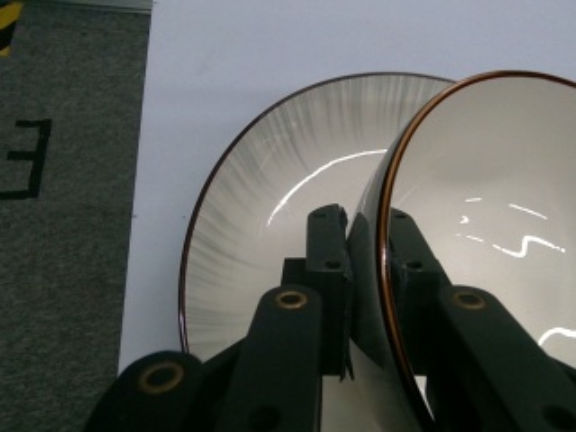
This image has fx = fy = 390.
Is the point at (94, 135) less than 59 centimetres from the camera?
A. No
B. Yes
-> A.
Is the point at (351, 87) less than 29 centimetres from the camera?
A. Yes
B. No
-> A.
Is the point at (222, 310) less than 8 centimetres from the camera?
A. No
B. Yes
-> A.
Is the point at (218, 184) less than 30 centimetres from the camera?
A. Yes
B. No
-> A.
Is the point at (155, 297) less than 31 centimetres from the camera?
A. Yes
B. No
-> A.
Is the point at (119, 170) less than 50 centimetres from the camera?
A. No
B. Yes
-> A.
